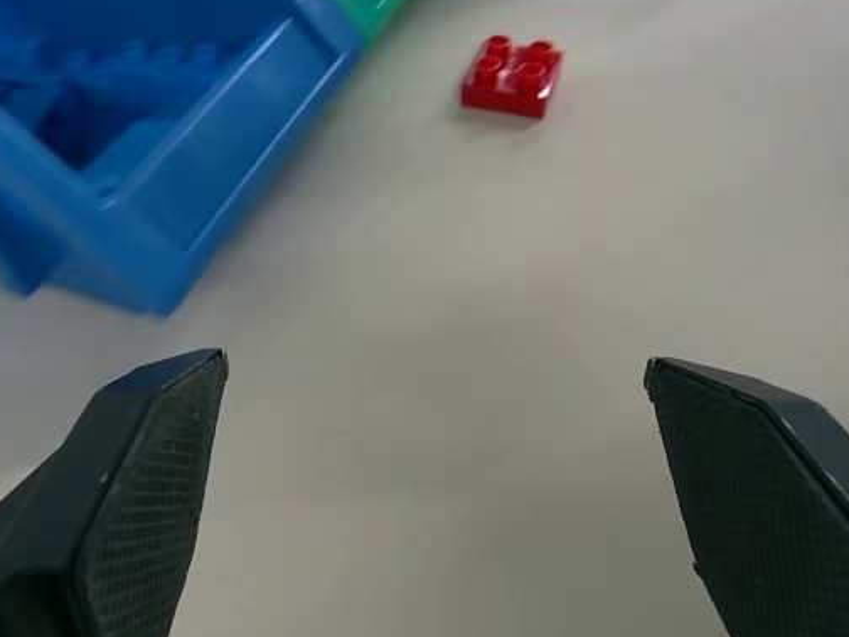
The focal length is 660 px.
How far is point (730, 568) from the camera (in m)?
0.077
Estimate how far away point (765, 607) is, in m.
0.070
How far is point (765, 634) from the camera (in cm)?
7.0
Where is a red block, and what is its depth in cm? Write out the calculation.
Position in the image: (512, 78)
Edges: (470, 67), (555, 82)
Apparent span = sqrt((555 - 470)^2 + (82 - 67)^2) = 86 px
Physical span ≈ 3.2 cm
Depth = focal length * physical span / apparent span = 660 * 3.2 / 86 = 24.6 cm
